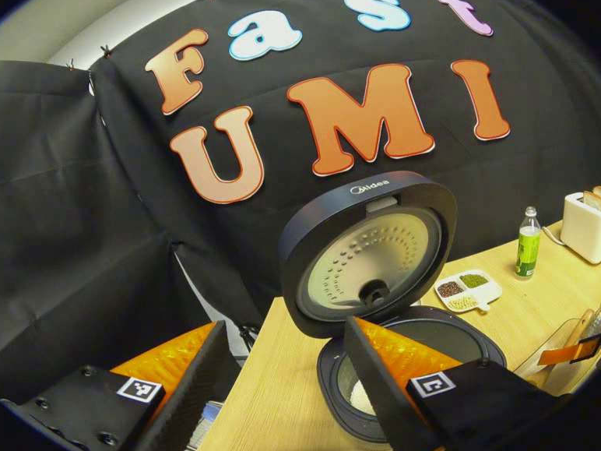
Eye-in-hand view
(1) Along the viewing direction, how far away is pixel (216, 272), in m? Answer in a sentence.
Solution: Pixel (216, 272) has a depth from the camera of 1.042 meters.
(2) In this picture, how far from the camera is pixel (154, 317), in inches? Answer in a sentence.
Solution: The range from the camera to pixel (154, 317) is 28.5 inches.
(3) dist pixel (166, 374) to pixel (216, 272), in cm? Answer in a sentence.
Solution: Taking depth into account, pixel (166, 374) and pixel (216, 272) are 103.2 centimeters apart.
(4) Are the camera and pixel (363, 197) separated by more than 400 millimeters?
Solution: Nope.
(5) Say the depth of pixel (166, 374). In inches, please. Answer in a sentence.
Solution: Along the camera's viewing axis, pixel (166, 374) is 3.0 inches out.
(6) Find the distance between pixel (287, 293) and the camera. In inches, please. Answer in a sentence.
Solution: The z-distance from the camera to pixel (287, 293) is 10.2 inches.
